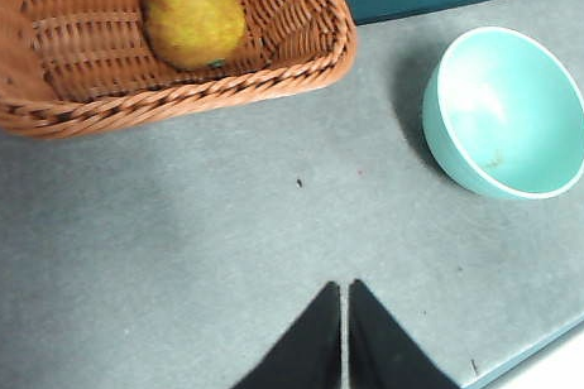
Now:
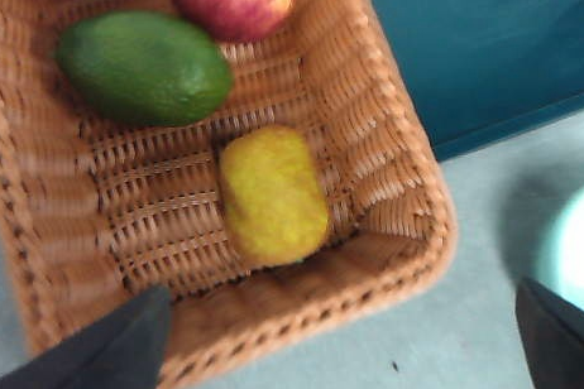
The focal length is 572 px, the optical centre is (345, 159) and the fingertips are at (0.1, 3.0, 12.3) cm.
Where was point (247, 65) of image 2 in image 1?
out of view
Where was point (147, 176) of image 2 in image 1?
out of view
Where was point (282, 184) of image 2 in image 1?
out of view
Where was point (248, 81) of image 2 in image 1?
out of view
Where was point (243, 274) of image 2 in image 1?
[162, 84]
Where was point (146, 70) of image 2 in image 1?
out of view
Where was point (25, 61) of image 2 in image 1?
out of view
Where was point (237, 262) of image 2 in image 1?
[156, 72]
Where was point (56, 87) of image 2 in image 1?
out of view
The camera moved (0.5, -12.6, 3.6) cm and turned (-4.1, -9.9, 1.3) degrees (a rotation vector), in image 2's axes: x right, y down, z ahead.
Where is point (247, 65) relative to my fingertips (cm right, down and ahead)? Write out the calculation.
Same point in image 1: out of view, so can't triangulate
Depth by eye ≈ 33.6 cm
Right of the camera = (x − centre x) × depth ÷ focal length = (247 − 345) × 33.6 ÷ 572 = -5.8 cm
Down from the camera = (y − centre y) × depth ÷ focal length = (65 − 159) × 33.6 ÷ 572 = -5.5 cm
From the fingertips = (right, down, depth) − fingertips = (-5.8, -5.5, 33.6) − (0.1, 3.0, 12.3) = (-5.9, -8.5, 21.3) cm
If I closed now, would that point be between the fingertips? no
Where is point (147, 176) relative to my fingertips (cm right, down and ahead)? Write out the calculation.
Same point in image 1: out of view, so can't triangulate
Depth by eye ≈ 30.8 cm
Right of the camera = (x − centre x) × depth ÷ focal length = (147 − 345) × 30.8 ÷ 572 = -10.7 cm
Down from the camera = (y − centre y) × depth ÷ focal length = (176 − 159) × 30.8 ÷ 572 = 0.9 cm
From the fingertips = (right, down, depth) − fingertips = (-10.7, 0.9, 30.8) − (0.1, 3.0, 12.3) = (-10.8, -2.1, 18.5) cm
If I closed now, would that point be between the fingertips? no
